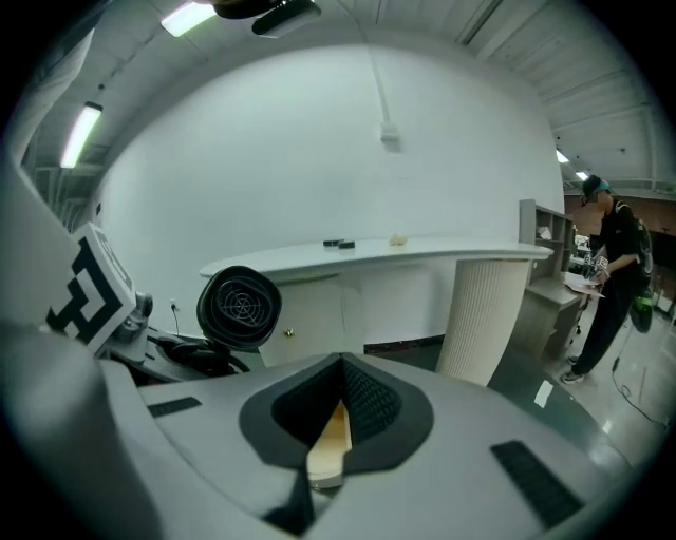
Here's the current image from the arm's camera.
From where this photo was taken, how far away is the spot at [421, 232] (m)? approx. 0.815 metres
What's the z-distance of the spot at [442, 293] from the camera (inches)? approx. 34.8 inches
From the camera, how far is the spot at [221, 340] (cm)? approx. 10.0 centimetres
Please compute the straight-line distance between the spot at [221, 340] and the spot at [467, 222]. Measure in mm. approx. 1161 millimetres
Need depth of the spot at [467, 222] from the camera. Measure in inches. approx. 31.0 inches
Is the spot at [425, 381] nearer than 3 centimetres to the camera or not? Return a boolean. false
